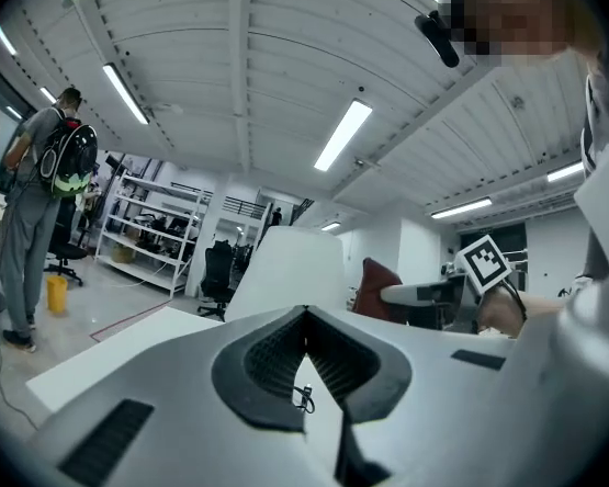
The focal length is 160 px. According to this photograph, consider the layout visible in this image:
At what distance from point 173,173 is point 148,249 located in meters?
5.328

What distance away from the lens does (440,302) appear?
0.618ft

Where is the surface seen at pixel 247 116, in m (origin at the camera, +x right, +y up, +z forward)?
(-0.777, 1.704, 1.797)

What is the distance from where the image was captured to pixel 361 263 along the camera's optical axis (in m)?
4.041

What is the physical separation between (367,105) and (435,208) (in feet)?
9.681

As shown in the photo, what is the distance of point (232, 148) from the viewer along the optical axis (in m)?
2.702

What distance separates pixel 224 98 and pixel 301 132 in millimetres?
1183

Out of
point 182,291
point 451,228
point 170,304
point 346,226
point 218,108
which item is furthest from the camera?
point 346,226

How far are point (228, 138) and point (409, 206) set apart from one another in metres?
3.845

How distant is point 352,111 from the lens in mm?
1201

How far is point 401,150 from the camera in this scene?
1.779 m

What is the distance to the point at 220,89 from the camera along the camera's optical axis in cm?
144.0

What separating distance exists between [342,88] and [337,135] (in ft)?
1.774

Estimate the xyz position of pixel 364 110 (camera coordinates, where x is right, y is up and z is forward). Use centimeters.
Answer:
(54.8, 117.8, 115.8)

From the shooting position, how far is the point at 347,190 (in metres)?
3.082

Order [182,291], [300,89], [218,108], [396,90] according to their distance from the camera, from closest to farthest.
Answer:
[396,90]
[300,89]
[218,108]
[182,291]

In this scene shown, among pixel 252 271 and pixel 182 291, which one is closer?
pixel 252 271

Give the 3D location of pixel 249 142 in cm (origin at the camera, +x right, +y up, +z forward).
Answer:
(-95.7, 175.0, 247.4)

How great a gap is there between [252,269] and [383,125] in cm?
230.3

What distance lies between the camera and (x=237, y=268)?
6.072 m

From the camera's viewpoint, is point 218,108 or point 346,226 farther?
point 346,226

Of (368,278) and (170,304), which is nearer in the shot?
(368,278)

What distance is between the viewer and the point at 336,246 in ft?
0.905
